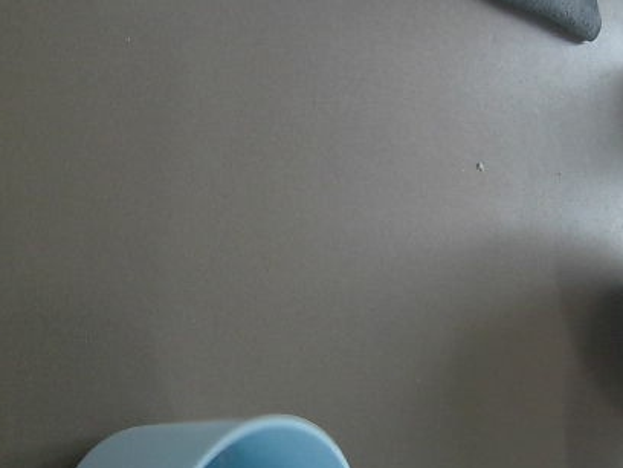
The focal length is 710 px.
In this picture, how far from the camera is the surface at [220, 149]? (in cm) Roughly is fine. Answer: About 31 cm.
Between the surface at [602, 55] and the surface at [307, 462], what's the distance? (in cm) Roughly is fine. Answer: About 43 cm.
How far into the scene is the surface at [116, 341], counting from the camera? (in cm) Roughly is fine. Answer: About 28 cm.
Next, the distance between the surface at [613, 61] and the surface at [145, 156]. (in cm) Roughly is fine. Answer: About 40 cm.
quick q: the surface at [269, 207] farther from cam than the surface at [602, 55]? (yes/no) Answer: No.
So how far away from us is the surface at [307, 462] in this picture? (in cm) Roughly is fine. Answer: About 23 cm.
